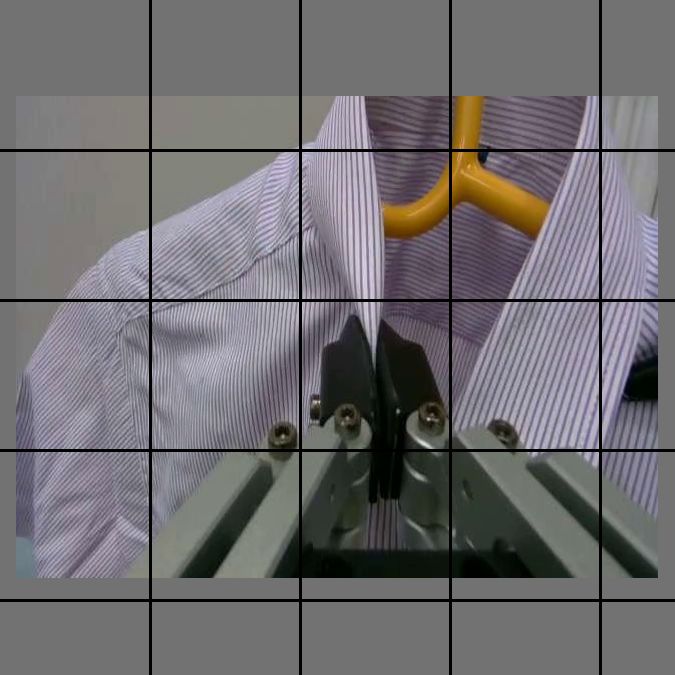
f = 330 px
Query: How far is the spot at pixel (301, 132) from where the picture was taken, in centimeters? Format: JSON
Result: {"estimate_cm": 45.8}
